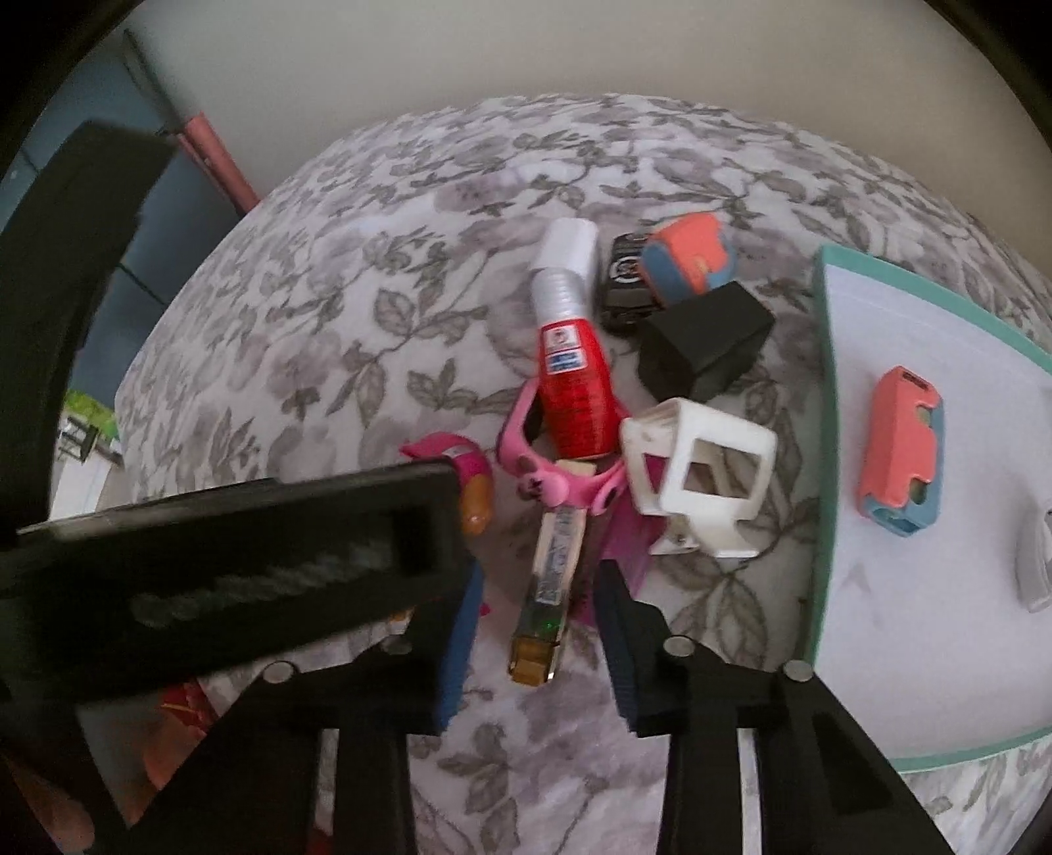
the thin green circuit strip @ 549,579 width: 1.5 cm
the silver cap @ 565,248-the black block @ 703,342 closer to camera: The black block
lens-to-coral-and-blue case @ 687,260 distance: 14.6 cm
